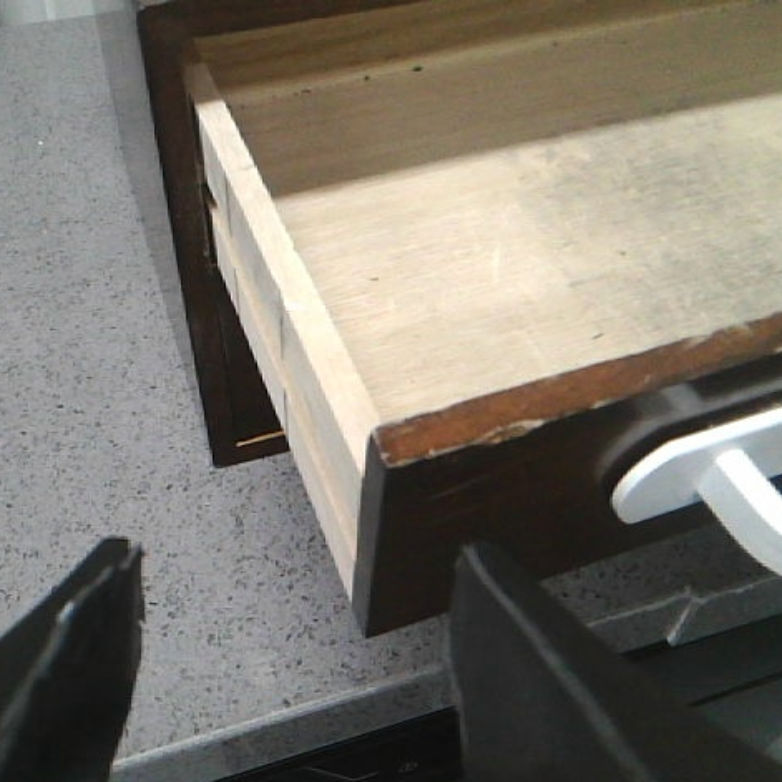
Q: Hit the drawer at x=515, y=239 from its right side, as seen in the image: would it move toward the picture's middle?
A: yes
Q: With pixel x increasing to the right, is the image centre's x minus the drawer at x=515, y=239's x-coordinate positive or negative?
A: negative
